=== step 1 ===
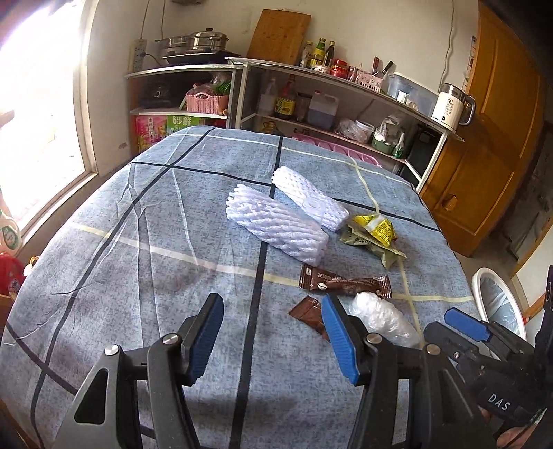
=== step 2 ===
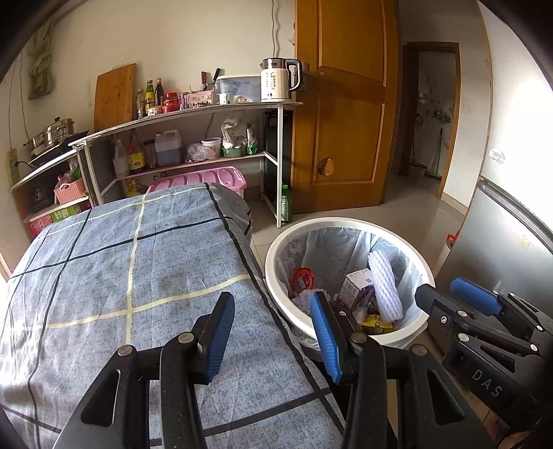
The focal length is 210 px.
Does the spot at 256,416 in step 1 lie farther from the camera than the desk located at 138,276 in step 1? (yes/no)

No.

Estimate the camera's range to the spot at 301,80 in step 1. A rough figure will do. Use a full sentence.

Relative to the camera, the spot at 301,80 in step 1 sits at a depth of 978 millimetres.

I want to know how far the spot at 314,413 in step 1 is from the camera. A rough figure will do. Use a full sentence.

Seen from the camera, the spot at 314,413 in step 1 lies at a depth of 107 millimetres.

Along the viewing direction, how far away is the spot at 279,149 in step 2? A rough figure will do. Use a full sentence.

The spot at 279,149 in step 2 is at a depth of 1007 millimetres.

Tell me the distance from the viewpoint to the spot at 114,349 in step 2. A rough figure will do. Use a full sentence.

The spot at 114,349 in step 2 sits 155 millimetres from the camera.

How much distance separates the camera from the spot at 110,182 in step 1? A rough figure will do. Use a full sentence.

The range from the camera to the spot at 110,182 in step 1 is 236 millimetres.

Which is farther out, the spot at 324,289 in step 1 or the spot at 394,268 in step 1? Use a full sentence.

Of the spot at 324,289 in step 1 and the spot at 394,268 in step 1, the camera is farther from the spot at 394,268 in step 1.

